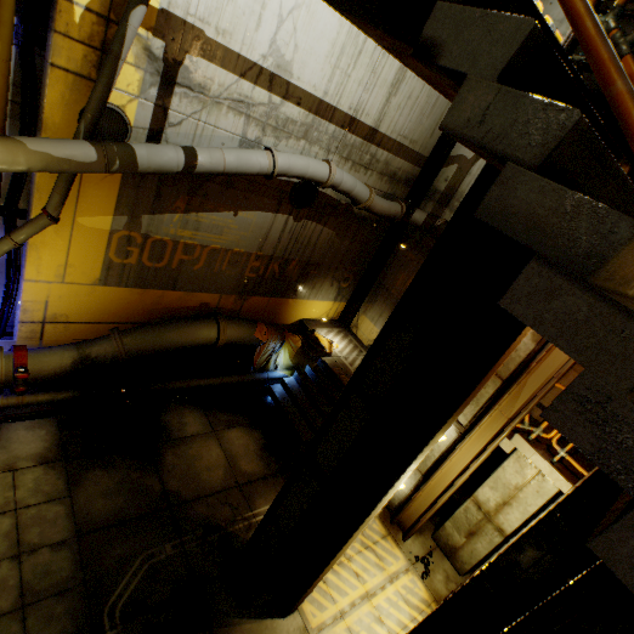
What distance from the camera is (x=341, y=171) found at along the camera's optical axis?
898 centimetres

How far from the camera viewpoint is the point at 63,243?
7.84 metres

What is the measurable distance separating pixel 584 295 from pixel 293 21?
8489 millimetres

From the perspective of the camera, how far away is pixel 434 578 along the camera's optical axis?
862 centimetres

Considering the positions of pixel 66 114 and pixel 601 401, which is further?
pixel 66 114

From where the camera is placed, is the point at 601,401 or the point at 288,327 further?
the point at 288,327

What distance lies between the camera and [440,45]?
1.79m

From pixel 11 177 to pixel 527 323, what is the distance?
884 cm

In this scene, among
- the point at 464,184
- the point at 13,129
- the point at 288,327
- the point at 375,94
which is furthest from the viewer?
the point at 288,327

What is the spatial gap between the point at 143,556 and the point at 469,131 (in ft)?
25.4

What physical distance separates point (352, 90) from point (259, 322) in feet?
20.8

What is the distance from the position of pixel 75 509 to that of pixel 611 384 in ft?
26.5

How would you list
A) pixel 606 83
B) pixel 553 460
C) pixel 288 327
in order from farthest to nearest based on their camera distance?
1. pixel 288 327
2. pixel 553 460
3. pixel 606 83

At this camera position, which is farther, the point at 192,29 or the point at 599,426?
the point at 192,29

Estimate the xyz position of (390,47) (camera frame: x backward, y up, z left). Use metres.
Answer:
(-4.48, 3.13, -0.86)

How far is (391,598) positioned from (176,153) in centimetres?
944

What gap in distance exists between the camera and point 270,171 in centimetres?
789

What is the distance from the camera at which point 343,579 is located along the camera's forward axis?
772cm

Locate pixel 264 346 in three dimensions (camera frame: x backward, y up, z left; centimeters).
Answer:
(-1115, -84, 150)

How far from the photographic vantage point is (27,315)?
8339 mm

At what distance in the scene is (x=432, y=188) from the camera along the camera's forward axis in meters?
11.9

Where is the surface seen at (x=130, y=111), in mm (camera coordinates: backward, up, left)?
(-7037, 3710, 3351)

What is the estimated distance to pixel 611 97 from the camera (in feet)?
4.63
